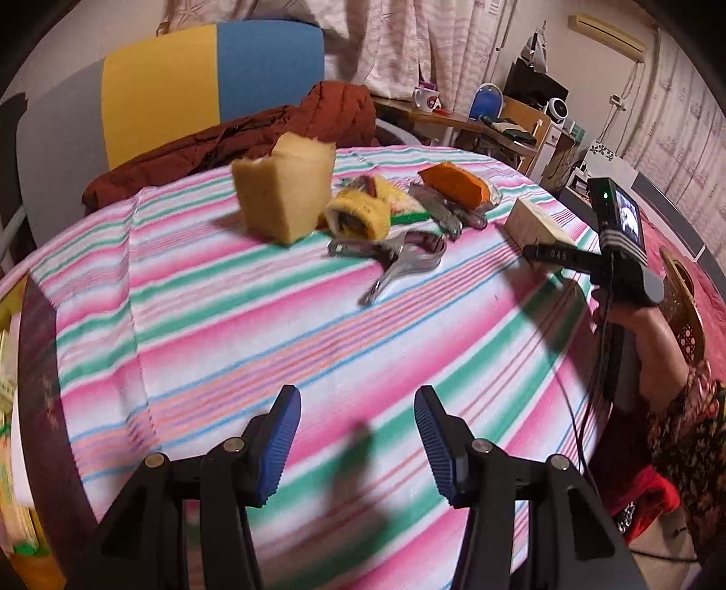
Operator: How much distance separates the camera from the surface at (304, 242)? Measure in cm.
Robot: ~24.9 cm
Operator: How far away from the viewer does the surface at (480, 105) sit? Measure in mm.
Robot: ~1321 mm
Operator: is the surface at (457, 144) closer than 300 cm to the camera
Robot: Yes
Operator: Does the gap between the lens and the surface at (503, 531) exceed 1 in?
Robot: Yes
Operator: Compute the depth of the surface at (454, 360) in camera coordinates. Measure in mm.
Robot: ~190 mm
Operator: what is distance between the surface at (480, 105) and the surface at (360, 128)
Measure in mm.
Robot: ~1574 mm
